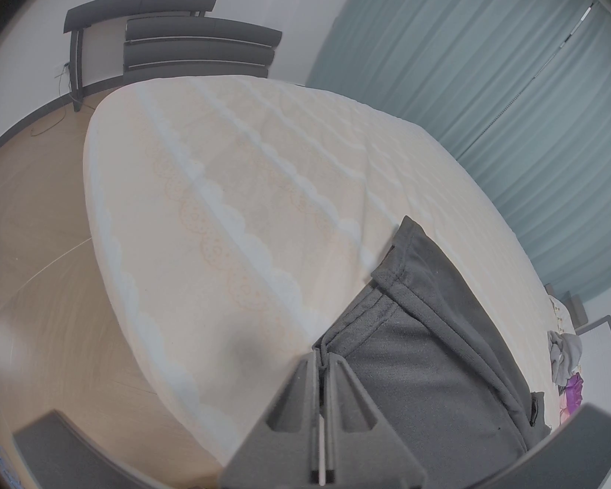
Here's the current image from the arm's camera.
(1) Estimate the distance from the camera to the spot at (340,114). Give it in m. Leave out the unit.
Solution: 0.353
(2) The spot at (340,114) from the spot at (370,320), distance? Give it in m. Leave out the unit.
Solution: 0.400
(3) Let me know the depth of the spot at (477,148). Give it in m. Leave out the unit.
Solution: 0.999
